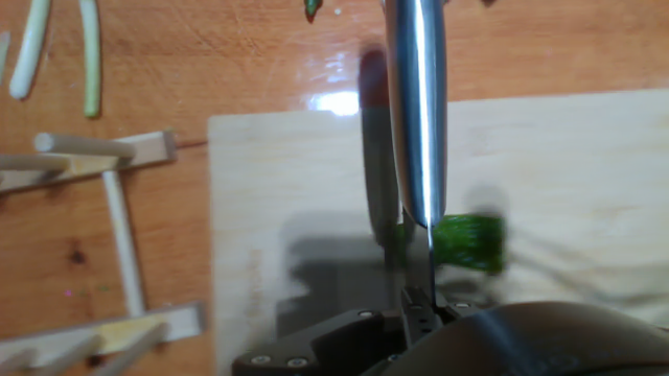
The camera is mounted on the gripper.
the chili pepper near [466, 242] camera range ... 11.7 inches
which nearer the board near [586, 179] vs the knife near [416, 115] ... The knife
the surface at [179, 161] depth estimate ... 12.6 inches
the surface at [295, 42] range from camera ... 12.6 inches
the surface at [349, 64] depth ... 12.6 inches
the surface at [640, 153] observed depth ... 12.2 inches
